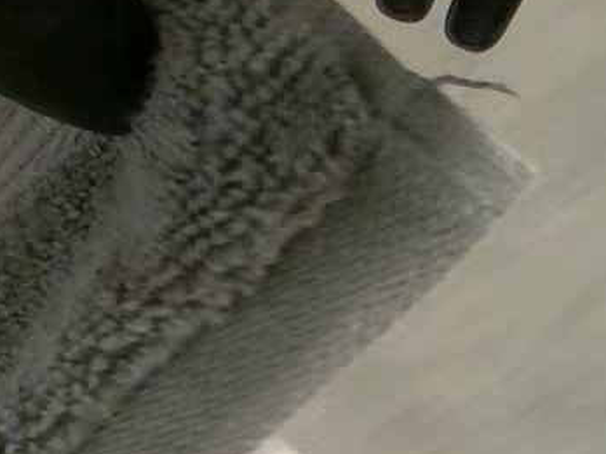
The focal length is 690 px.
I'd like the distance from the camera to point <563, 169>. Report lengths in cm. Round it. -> Roughly 53 cm.
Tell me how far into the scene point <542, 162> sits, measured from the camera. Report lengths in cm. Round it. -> Roughly 53 cm.
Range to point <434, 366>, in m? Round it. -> Roughly 0.55 m.
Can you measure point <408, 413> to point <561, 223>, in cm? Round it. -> Roughly 18 cm.
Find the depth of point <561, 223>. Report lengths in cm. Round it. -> Roughly 53 cm.
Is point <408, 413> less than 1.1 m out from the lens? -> Yes.
